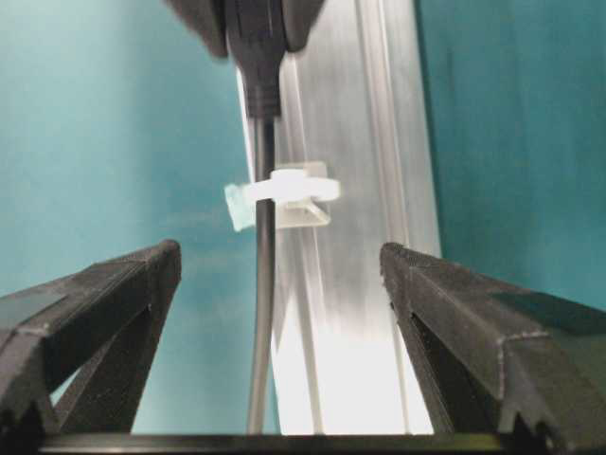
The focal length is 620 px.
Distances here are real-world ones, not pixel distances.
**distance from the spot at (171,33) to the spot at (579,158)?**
~15.9 centimeters

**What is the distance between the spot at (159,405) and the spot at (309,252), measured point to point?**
~8.4 centimeters

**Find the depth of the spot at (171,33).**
~22.5 centimeters

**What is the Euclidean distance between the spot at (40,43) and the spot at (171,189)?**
~7.1 centimeters

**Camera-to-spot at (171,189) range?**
~22.9 centimeters

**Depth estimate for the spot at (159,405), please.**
~23.3 centimeters

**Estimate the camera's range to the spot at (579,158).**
~23.2 centimeters

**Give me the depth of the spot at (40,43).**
~22.4 centimeters

